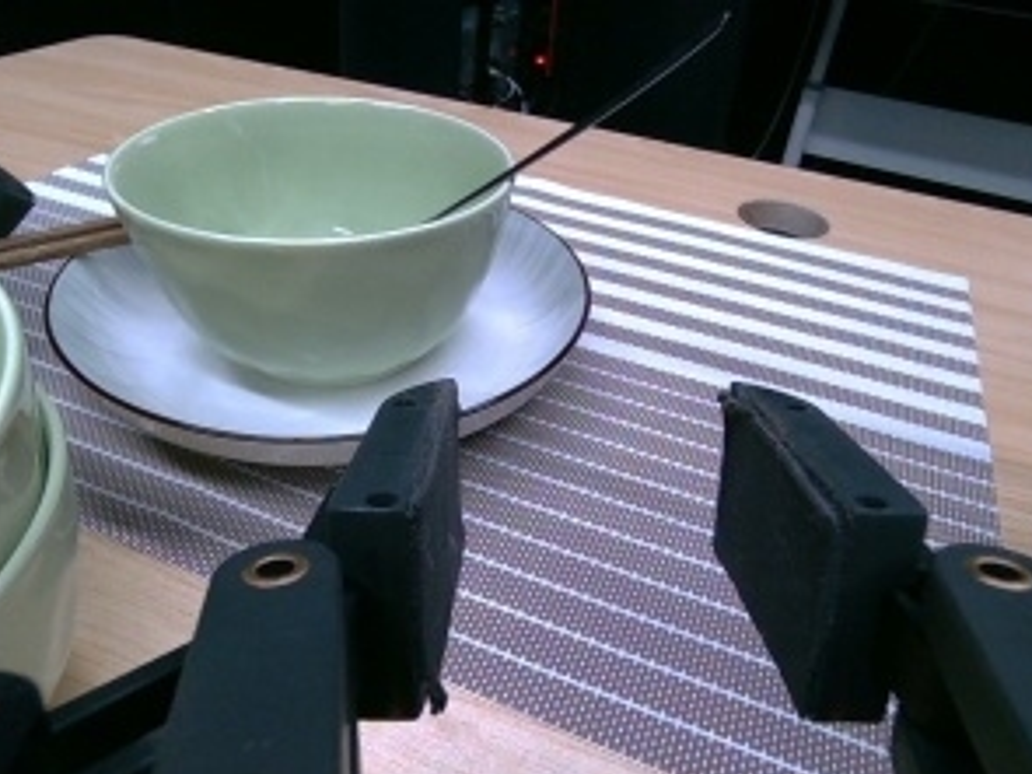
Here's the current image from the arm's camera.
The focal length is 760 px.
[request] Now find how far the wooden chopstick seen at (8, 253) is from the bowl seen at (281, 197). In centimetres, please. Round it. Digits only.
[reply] 9
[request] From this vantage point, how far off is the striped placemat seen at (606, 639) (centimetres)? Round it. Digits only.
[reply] 19
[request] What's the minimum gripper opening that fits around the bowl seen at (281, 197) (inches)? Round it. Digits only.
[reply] 4
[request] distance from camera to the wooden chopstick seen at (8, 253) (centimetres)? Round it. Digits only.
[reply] 26
